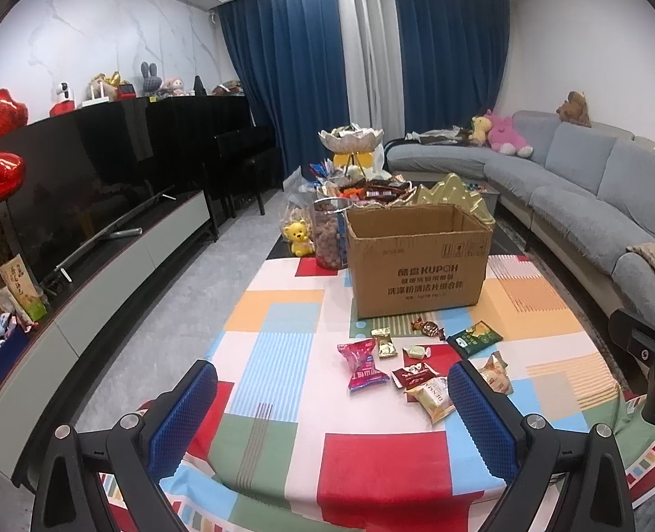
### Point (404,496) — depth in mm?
219mm.

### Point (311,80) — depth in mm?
2325mm.

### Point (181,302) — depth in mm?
1312mm.

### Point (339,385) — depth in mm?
368mm.

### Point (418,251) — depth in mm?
406mm.

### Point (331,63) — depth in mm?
2221mm.

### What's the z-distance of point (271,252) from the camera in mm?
742mm.

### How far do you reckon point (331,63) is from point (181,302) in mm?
2475mm.

